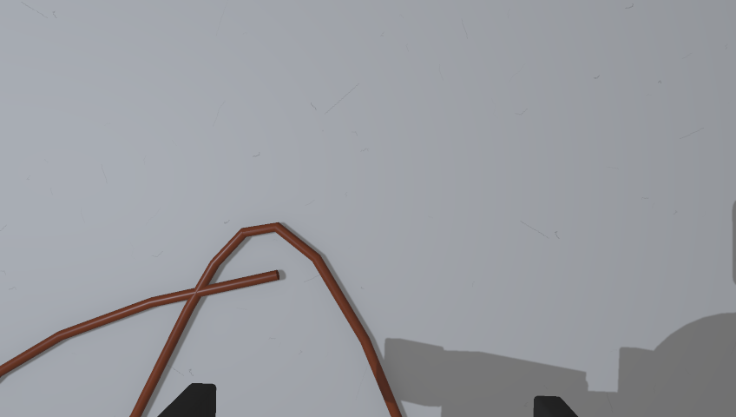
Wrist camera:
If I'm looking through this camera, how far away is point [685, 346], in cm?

19

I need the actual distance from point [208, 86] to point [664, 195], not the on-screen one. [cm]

20

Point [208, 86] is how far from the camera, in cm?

20

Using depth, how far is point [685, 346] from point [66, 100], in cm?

29

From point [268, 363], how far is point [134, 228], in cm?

9

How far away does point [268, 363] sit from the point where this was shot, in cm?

20

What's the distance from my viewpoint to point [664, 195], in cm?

19

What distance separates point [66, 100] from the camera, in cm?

20

